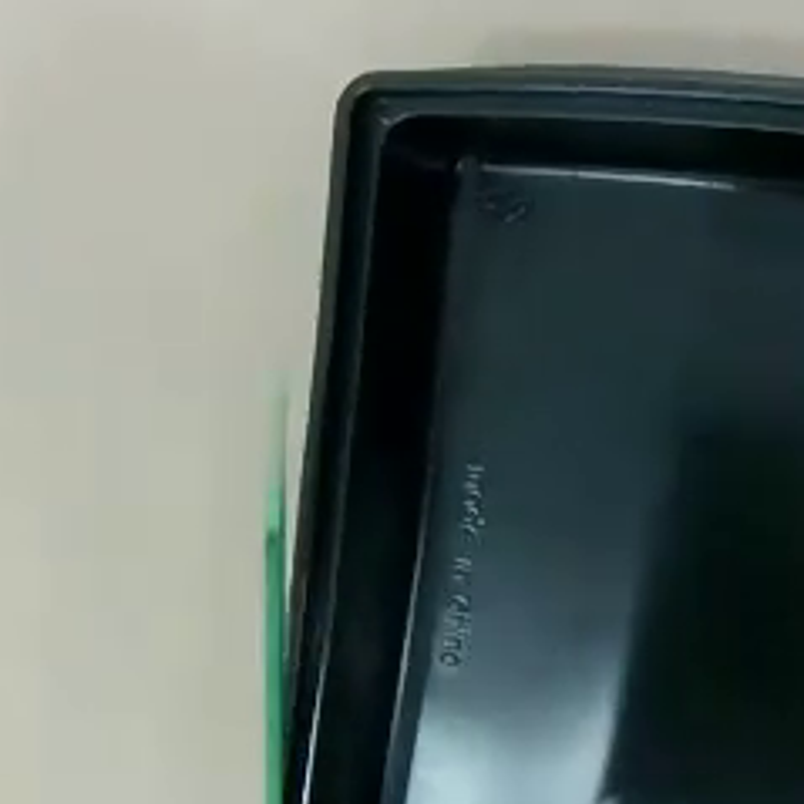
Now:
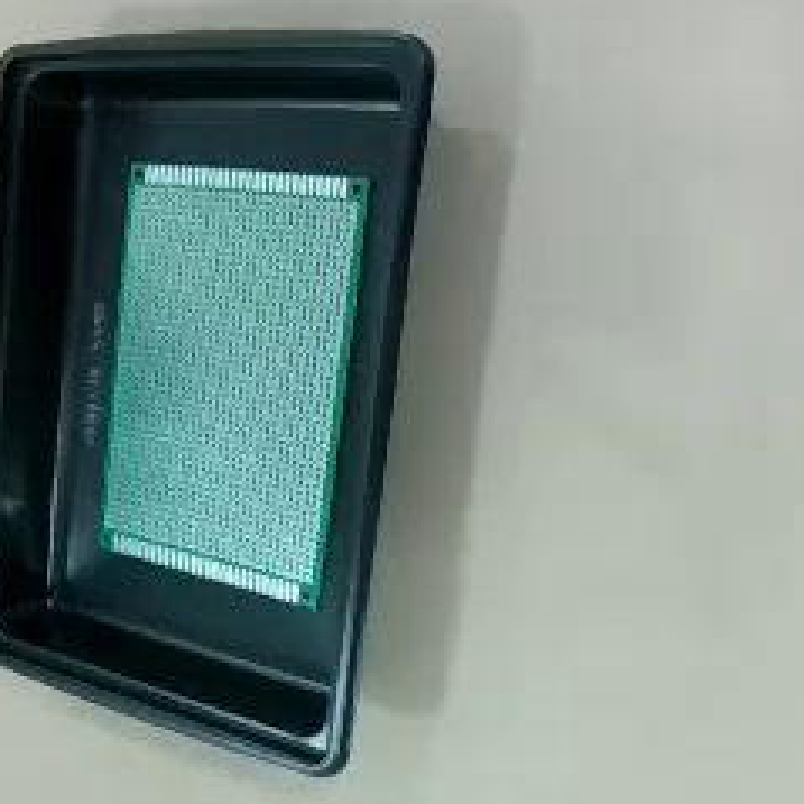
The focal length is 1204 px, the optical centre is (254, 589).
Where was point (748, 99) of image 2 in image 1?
out of view
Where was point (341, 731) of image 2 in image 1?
out of view
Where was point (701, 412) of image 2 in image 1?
out of view
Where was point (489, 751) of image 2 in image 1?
out of view
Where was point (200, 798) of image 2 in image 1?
out of view
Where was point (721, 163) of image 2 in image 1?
out of view
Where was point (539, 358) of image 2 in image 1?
out of view
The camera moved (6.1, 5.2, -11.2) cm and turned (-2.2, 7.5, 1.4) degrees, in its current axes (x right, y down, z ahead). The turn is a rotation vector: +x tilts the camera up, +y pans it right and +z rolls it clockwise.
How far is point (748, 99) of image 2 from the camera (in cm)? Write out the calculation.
In image 1: out of view, so can't triangulate
Depth by eye ≈ 24.9 cm
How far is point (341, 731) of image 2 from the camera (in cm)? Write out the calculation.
In image 1: out of view, so can't triangulate
Depth by eye ≈ 30.7 cm
